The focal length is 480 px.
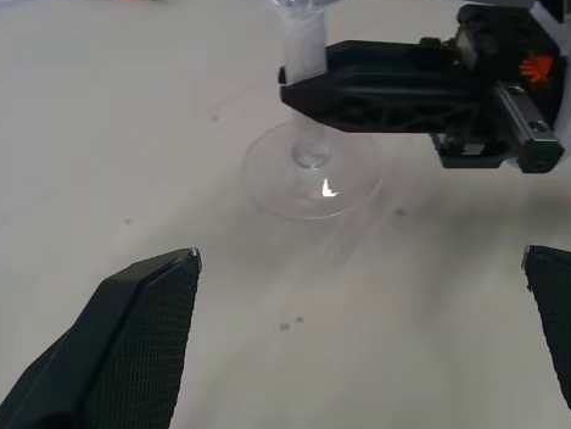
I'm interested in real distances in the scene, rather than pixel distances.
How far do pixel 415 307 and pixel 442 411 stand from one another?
0.050m

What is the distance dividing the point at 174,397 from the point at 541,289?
0.241ft

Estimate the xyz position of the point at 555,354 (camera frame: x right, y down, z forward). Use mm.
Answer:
(52, 27, 88)

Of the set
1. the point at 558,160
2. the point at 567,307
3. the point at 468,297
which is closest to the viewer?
the point at 567,307

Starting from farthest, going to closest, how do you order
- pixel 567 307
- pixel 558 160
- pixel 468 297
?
pixel 468 297 > pixel 558 160 > pixel 567 307

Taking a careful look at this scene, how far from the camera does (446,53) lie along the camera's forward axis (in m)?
0.189

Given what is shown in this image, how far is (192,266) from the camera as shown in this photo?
0.328ft

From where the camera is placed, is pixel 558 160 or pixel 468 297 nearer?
pixel 558 160

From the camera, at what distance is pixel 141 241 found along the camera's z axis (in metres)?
0.243

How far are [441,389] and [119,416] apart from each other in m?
0.145

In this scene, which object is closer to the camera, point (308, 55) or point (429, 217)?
point (308, 55)

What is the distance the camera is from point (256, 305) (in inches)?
8.44

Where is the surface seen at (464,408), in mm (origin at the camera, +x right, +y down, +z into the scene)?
(67, 73, 173)

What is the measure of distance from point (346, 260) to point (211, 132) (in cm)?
14.0

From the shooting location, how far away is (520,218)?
25.9 centimetres

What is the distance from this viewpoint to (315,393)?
0.591 feet

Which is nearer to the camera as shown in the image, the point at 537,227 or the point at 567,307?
the point at 567,307

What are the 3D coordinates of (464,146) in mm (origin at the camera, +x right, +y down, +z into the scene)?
(74, -28, 194)

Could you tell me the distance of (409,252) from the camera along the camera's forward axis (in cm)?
23.8

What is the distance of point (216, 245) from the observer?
24.2 centimetres

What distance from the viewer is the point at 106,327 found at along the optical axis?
0.225ft

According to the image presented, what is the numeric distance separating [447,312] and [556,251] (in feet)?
0.408

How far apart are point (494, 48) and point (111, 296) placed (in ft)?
0.506
